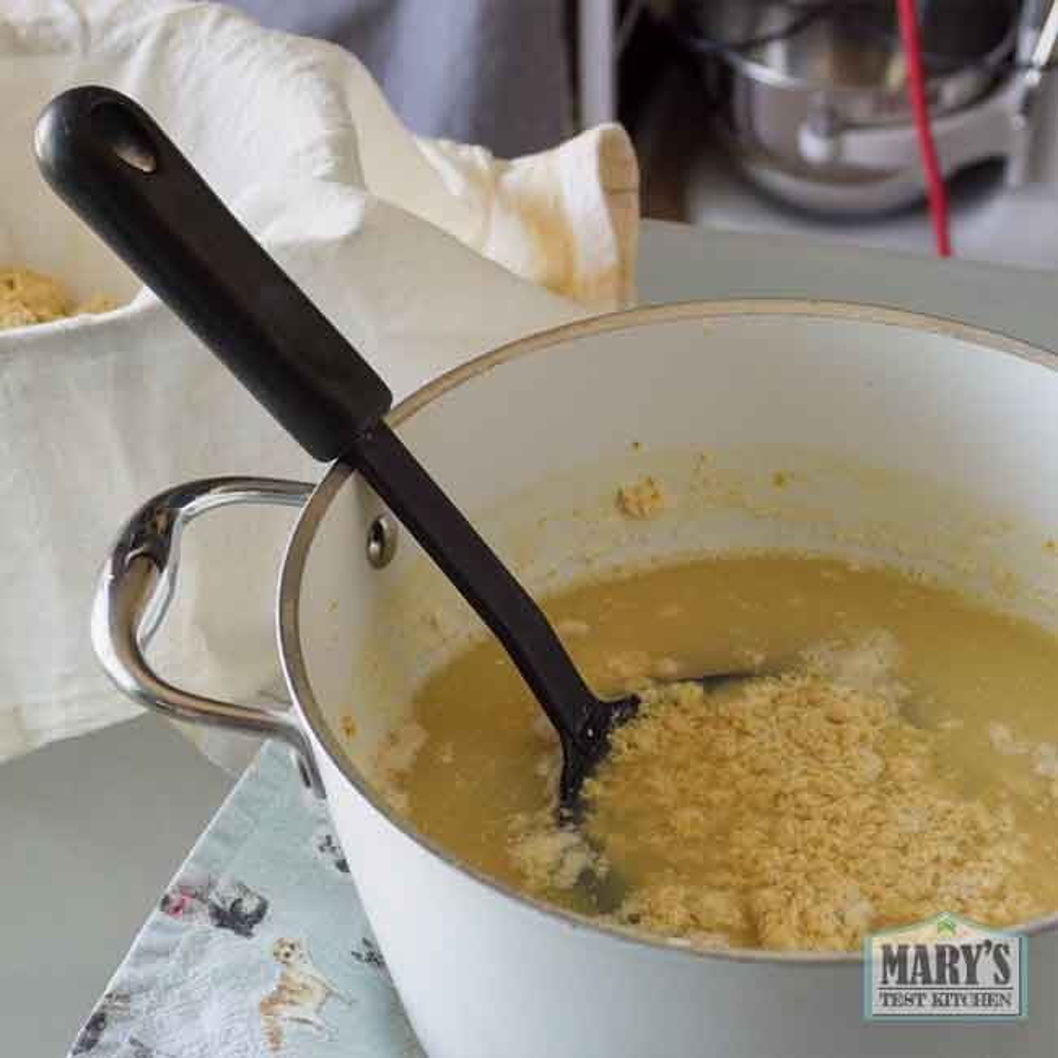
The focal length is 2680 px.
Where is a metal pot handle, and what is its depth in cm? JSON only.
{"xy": [150, 601], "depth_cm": 71.1}
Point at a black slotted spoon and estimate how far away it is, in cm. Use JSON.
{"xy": [300, 375], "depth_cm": 71.7}
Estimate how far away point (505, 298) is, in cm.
90.1
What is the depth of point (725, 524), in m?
0.903
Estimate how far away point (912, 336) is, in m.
0.813
